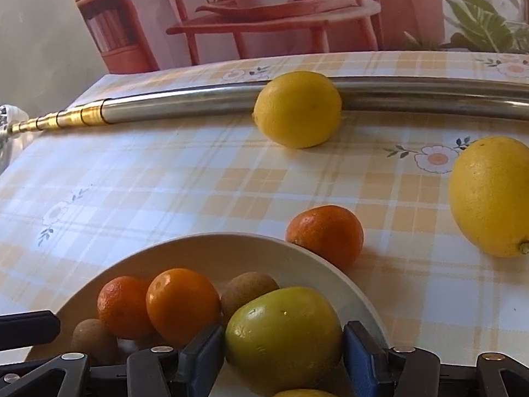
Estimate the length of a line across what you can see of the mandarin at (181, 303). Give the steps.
Physical size ≈ 3.5 cm
Endpoints: (151, 325), (210, 282)
Apparent size = √((210 - 151)² + (325 - 282)²) = 73 px
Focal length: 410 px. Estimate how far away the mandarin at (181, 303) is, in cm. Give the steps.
Depth = focal length · physical size / apparent size = 410 · 3.5 / 73 = 19.7 cm
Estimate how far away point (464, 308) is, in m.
0.183
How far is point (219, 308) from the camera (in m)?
0.192
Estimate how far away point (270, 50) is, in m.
0.768
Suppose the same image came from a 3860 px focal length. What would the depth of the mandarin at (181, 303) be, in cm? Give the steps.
Depth = focal length · physical size / apparent size = 3860 · 3.5 / 73 = 185.1 cm
